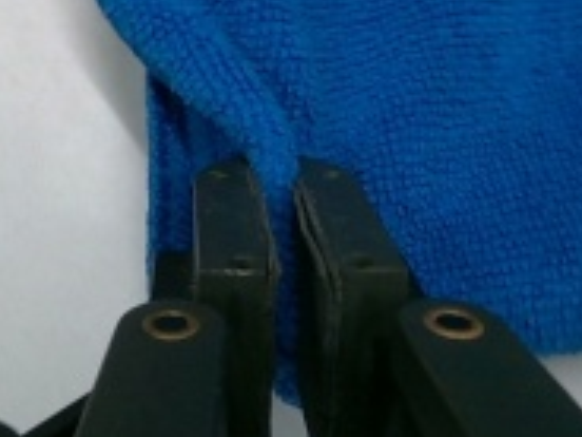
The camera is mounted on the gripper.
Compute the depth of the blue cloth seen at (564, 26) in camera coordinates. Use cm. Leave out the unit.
10.9
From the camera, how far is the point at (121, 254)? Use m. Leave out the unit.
0.121
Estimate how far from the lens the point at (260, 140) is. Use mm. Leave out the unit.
95
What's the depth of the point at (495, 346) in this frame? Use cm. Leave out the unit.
7.0
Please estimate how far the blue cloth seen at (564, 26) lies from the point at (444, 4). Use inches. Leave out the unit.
0.7
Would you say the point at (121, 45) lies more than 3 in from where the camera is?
yes
